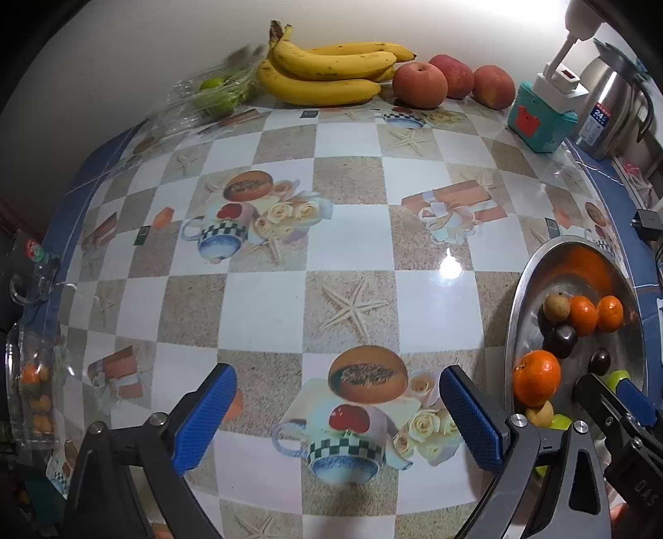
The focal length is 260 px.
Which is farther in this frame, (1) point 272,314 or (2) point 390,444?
(1) point 272,314

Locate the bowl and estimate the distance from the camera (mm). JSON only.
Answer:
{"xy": [515, 315], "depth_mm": 137}

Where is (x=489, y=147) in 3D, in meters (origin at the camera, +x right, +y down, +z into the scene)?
(0.185, -0.174, 0.230)

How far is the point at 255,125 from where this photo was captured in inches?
10.28

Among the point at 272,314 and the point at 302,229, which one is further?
the point at 302,229

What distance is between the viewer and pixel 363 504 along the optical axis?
131mm

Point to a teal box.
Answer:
(541, 118)

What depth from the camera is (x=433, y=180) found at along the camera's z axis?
21.5cm

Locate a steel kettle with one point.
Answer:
(617, 103)

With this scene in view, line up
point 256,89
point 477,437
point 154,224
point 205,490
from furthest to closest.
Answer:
1. point 256,89
2. point 154,224
3. point 205,490
4. point 477,437

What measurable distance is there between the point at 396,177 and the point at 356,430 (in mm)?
214

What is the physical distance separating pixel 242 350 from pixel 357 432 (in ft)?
0.327

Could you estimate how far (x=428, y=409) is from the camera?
0.153 m

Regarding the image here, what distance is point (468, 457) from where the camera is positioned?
137mm

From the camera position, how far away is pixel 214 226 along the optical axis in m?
0.213

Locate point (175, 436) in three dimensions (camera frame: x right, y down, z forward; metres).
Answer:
(-0.048, 0.044, 0.057)

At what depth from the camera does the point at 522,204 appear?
20.1 cm

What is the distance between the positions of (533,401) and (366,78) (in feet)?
1.271

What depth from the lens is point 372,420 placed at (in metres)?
0.153

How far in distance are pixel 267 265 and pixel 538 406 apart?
238 mm
